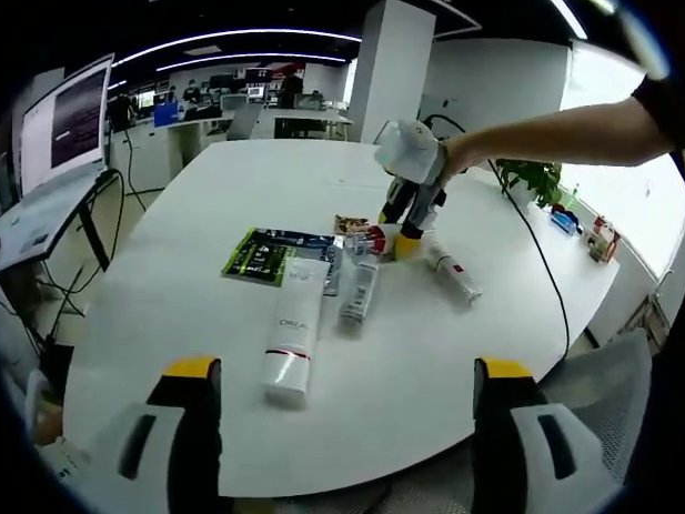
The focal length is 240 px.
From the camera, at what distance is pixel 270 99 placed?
3.99 metres

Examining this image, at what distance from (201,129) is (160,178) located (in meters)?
0.71

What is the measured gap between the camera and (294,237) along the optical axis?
1.216ft

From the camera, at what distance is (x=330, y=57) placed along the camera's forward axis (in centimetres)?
433.0

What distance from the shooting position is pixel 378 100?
237.5 cm

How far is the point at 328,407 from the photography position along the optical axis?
0.591 feet

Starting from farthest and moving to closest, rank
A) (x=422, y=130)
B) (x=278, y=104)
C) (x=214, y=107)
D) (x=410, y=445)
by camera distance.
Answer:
1. (x=278, y=104)
2. (x=214, y=107)
3. (x=422, y=130)
4. (x=410, y=445)

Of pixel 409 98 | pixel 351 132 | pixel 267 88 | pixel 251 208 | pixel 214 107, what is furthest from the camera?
pixel 267 88

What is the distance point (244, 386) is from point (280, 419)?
0.04m

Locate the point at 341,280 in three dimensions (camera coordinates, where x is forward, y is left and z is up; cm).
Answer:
(31.4, 0.2, -3.1)

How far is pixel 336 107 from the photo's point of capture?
4.51m

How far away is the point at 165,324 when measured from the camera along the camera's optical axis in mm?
209

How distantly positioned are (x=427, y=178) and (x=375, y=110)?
279.0 cm

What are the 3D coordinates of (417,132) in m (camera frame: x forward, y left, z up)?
(0.231, -0.086, 0.142)

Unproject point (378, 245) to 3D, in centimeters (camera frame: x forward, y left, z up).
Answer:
(34.9, -5.3, 1.7)

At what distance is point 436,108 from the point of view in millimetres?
2910

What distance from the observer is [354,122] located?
273.4 cm

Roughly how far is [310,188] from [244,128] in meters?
1.64

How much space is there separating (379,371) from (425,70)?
11.098 ft

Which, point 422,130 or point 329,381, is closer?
point 329,381

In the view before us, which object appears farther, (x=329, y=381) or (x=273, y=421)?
(x=329, y=381)

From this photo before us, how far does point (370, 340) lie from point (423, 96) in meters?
4.18

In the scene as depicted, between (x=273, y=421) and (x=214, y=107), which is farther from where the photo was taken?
(x=214, y=107)
